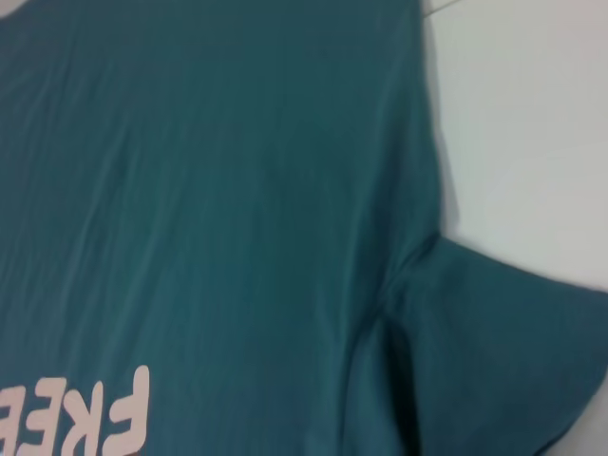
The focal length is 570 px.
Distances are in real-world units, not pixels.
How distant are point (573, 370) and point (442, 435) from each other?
55 mm

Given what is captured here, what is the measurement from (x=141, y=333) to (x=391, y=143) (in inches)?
7.27

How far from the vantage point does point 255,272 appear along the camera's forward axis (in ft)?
1.038

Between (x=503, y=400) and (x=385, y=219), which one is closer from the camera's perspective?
(x=503, y=400)

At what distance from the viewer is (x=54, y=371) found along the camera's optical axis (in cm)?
37.6

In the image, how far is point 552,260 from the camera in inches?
9.17

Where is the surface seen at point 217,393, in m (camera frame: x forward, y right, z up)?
(0.296, -0.047, -0.084)

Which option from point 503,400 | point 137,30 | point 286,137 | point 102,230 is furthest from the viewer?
point 137,30

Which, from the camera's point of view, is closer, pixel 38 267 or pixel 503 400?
pixel 503 400

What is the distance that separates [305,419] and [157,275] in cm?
14.8

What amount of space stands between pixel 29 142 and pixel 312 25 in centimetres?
30.3

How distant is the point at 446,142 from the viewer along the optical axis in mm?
284

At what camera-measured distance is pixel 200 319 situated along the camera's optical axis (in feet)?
1.060

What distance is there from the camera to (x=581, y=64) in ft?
0.860

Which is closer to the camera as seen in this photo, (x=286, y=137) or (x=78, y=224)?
(x=286, y=137)

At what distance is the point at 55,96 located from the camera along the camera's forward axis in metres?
0.543

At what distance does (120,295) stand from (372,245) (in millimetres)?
181

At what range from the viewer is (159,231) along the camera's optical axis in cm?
37.7

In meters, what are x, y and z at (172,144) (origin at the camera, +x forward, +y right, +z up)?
(0.412, -0.098, 0.061)

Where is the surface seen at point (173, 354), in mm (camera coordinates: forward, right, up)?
(325, -76, -70)

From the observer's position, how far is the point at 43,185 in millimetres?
485

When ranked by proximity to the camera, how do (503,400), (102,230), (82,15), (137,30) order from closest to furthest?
1. (503,400)
2. (102,230)
3. (137,30)
4. (82,15)

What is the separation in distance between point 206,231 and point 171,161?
78 mm
